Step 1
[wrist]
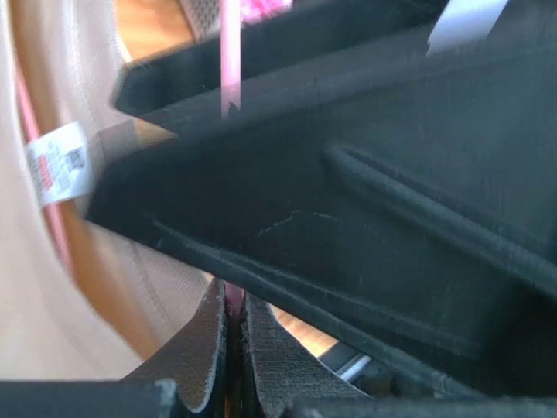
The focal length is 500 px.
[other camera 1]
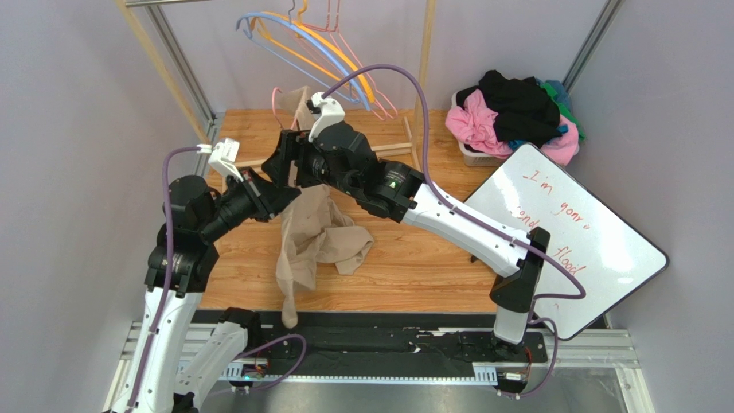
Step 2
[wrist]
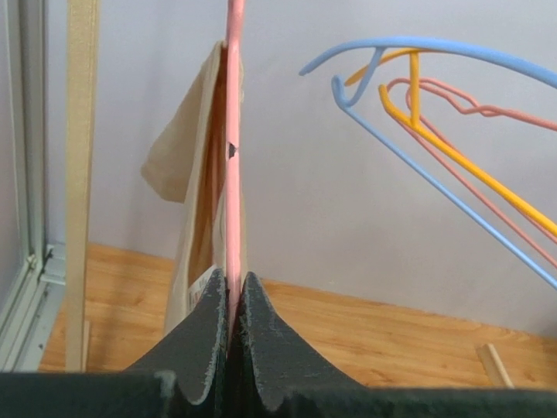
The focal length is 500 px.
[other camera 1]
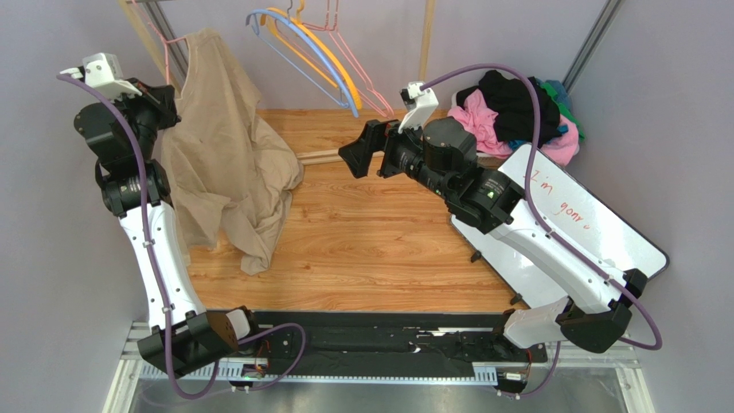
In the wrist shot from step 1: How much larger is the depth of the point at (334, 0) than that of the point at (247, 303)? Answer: 2.4 cm
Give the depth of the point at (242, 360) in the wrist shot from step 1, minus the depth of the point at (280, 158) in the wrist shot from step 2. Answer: -55.1 cm
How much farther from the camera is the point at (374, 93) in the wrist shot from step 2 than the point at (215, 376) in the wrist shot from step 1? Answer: 49.9 cm
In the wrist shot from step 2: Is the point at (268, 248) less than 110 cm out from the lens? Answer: yes
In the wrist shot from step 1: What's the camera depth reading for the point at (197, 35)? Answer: 71.4 cm
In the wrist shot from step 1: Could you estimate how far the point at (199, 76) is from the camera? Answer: 13.6 cm
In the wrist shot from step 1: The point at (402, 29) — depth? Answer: 14.6 cm
